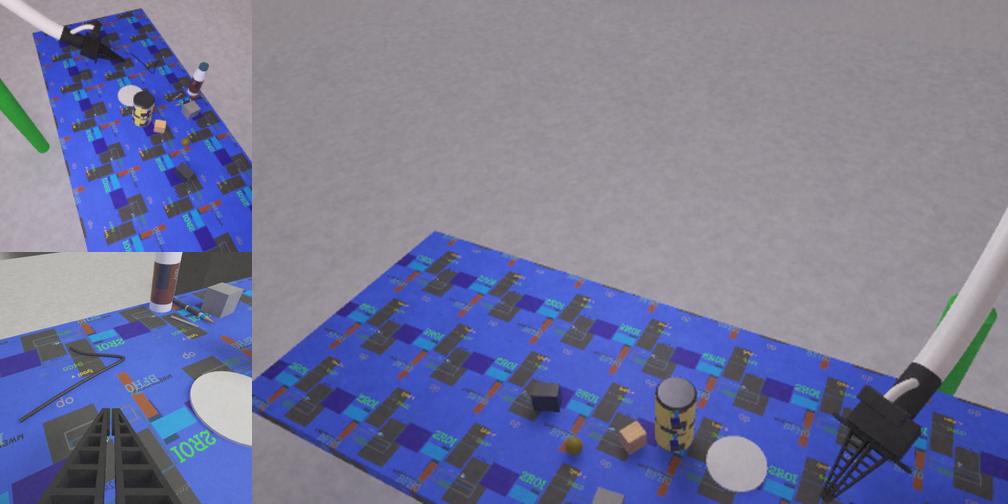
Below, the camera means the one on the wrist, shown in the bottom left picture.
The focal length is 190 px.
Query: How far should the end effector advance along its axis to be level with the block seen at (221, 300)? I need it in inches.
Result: About 8in
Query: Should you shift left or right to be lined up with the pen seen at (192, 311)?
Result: Right
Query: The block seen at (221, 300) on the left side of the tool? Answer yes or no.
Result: No
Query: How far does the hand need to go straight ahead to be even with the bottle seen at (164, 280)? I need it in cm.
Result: About 22cm
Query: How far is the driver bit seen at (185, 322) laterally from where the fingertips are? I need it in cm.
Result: 13cm right
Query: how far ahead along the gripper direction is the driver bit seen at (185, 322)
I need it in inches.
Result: About 8in
